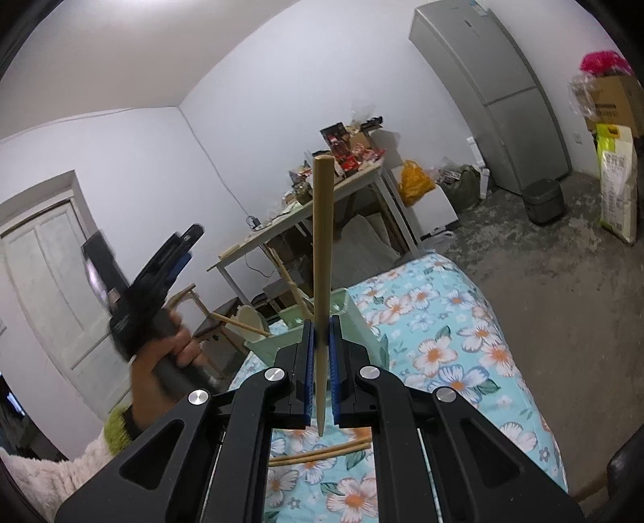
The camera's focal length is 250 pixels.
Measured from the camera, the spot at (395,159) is 208.6 cm away.
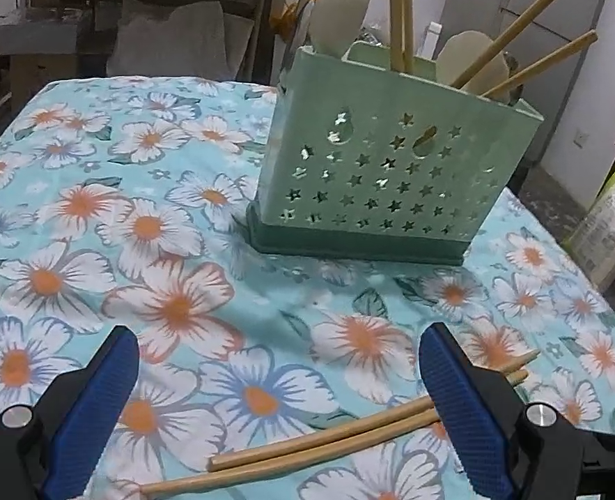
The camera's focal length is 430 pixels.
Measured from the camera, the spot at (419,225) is 31.7 cm away.
